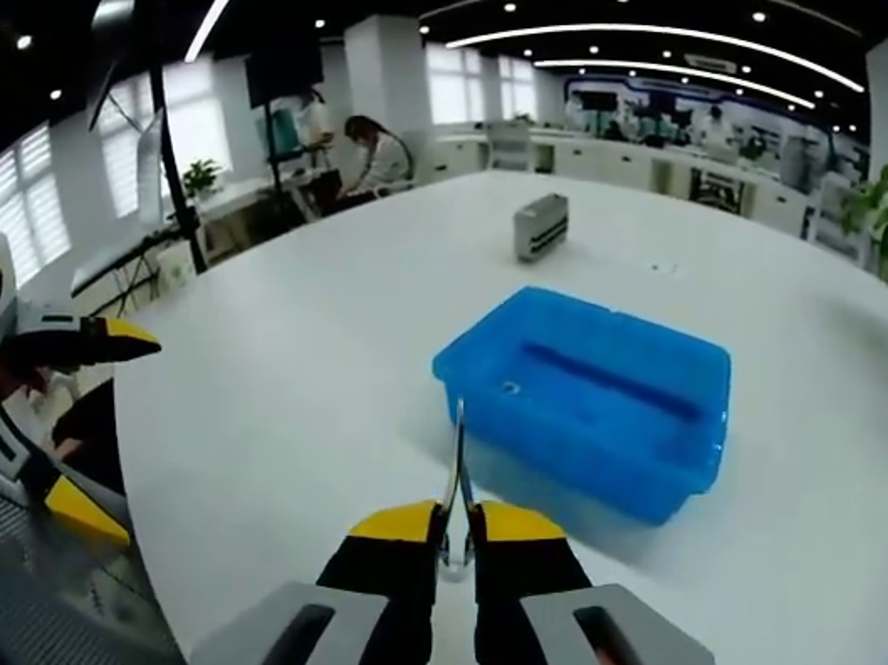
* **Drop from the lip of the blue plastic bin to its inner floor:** 5.1 cm
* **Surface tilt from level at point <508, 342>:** 83 degrees
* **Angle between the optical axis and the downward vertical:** 56 degrees
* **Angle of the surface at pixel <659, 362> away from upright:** 8 degrees
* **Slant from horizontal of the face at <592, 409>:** 1 degree
